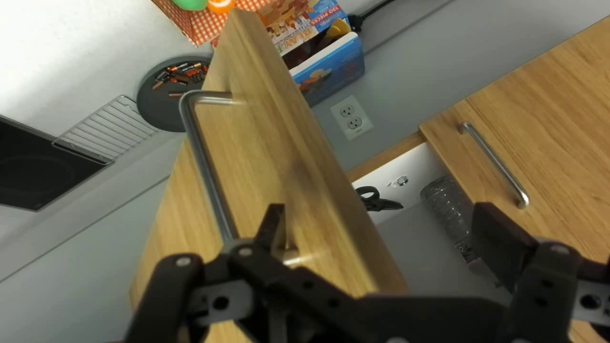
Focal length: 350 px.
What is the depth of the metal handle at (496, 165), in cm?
35.0
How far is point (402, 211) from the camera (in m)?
0.653
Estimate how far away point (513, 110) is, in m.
0.387
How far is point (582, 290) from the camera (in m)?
0.112
